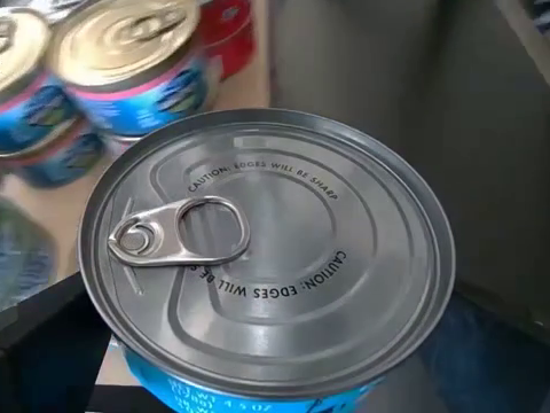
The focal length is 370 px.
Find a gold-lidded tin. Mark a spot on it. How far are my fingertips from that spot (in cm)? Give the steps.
Where the fingertips would meet: pixel (260, 275), depth: about 11.0 cm
Gold-lidded tin: pixel (126, 59), depth: about 19.2 cm
Forward = object depth - fingertip depth = 19.2 - 11.0 = 8.2 cm
Right of the fingertips: about -6.1 cm
Down from the fingertips: about -9.8 cm
Total distance = sqrt(forward^2 + right^2 + down^2) = sqrt(8.2^2 + (-6.1)^2 + (-9.8)^2) = 14.2 cm
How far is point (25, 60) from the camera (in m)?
0.208
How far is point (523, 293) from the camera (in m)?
0.314
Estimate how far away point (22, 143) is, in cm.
22.8
